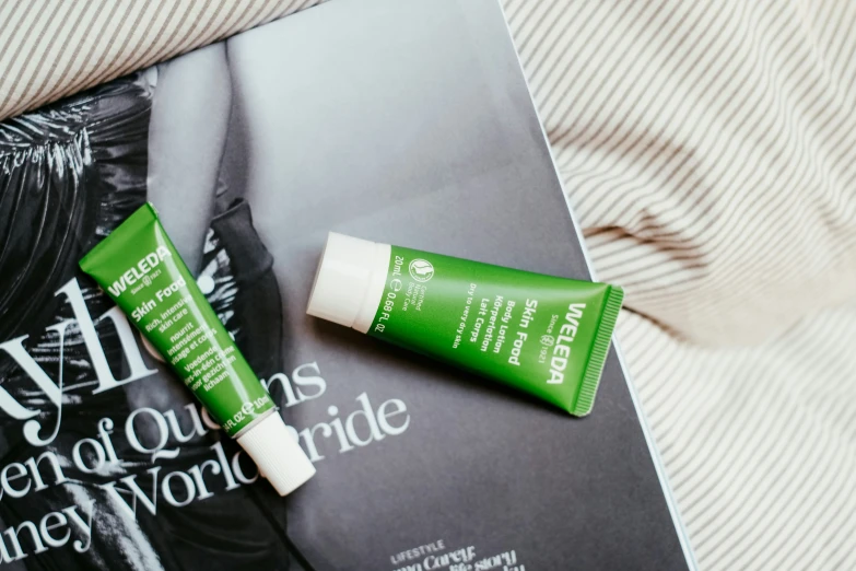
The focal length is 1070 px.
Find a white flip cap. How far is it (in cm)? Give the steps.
Pixel: (350, 281)
Endpoints: (338, 323), (362, 240)
Span in pixels = √((362 - 338)² + (323 - 240)²) = 86 px
Physical span ≈ 2.6 cm
Depth = focal length · physical span / span in pixels = 1070 · 2.6 / 86 = 32.3 cm
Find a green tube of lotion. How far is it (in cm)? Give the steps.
Pixel: (473, 315)
Endpoints: (318, 271), (605, 352)
Span in pixels = √((605 - 318)² + (352 - 271)²) = 298 px
Physical span ≈ 9.2 cm
Depth = focal length · physical span / span in pixels = 1070 · 9.2 / 298 = 33.0 cm
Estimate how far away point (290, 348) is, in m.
0.347
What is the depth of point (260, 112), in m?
0.349
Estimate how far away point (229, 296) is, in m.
0.348
